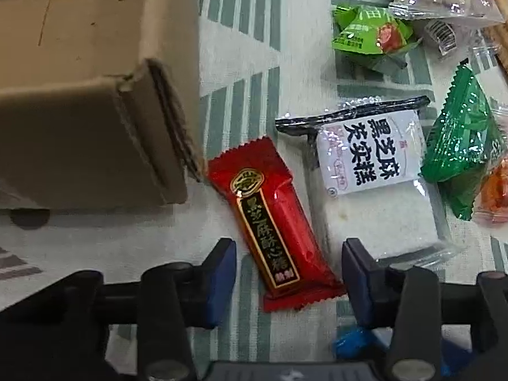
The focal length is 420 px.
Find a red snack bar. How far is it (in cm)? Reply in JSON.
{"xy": [276, 223], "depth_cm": 15.4}
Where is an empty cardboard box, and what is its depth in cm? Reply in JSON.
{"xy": [30, 8], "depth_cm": 18.0}
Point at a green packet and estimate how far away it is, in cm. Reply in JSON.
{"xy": [463, 138], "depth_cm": 16.4}
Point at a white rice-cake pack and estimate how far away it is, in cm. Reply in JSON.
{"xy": [373, 183], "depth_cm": 16.4}
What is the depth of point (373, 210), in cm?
16.4
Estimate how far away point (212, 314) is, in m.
0.09
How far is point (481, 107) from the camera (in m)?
0.17
